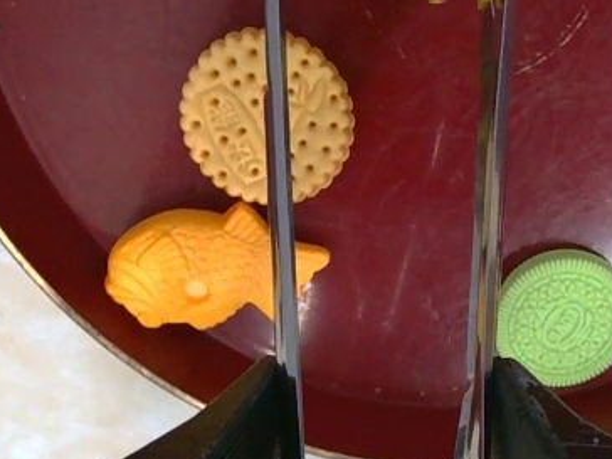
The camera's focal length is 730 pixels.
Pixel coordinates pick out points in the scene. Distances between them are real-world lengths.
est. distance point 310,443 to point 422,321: 5cm
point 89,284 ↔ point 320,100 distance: 9cm
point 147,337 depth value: 22cm
